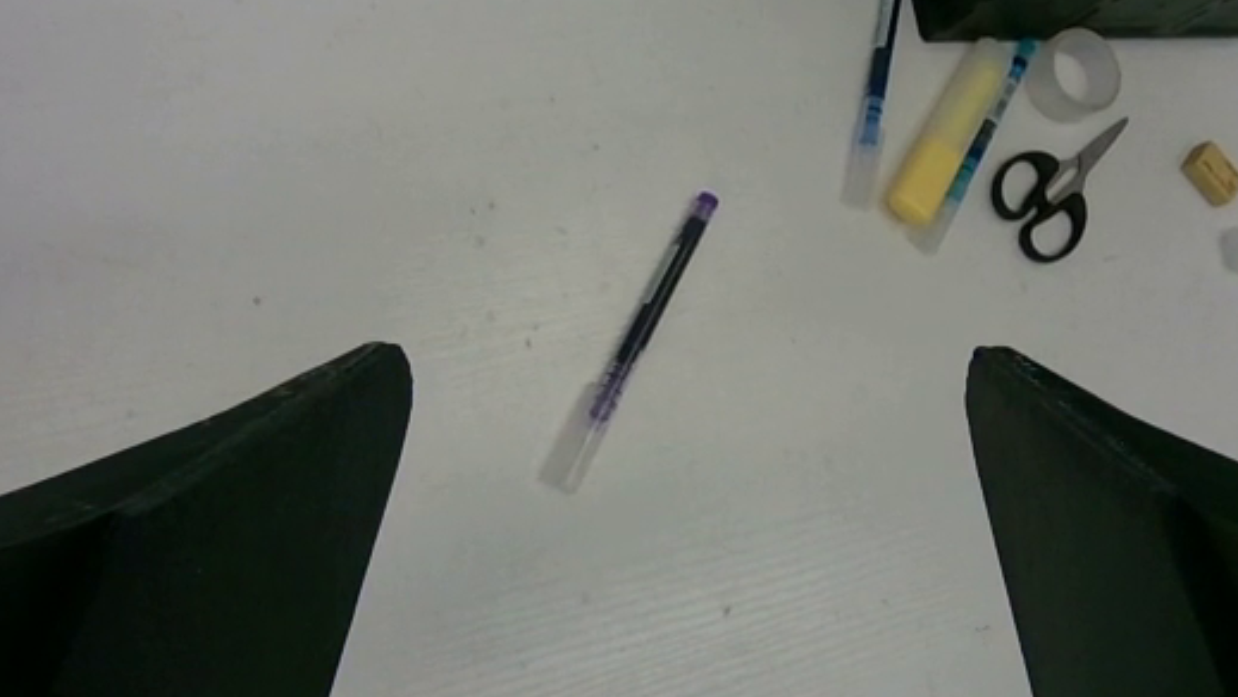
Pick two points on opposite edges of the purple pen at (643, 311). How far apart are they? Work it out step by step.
Real span ≈ 13.9 cm
Endpoints: (557, 485), (703, 193)
Span in pixels = √((703 − 557)² + (485 − 193)²) = 326 px
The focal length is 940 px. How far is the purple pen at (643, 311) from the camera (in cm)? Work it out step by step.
Distance from the camera = focal length × real span ÷ span in pixels = 940 × 13.9 ÷ 326 = 40.1 cm
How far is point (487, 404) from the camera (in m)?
0.366
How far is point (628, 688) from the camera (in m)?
0.365
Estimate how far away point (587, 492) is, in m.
0.374
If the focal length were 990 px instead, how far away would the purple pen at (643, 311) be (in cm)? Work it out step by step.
Distance from the camera = focal length × real span ÷ span in pixels = 990 × 13.9 ÷ 326 = 42.2 cm
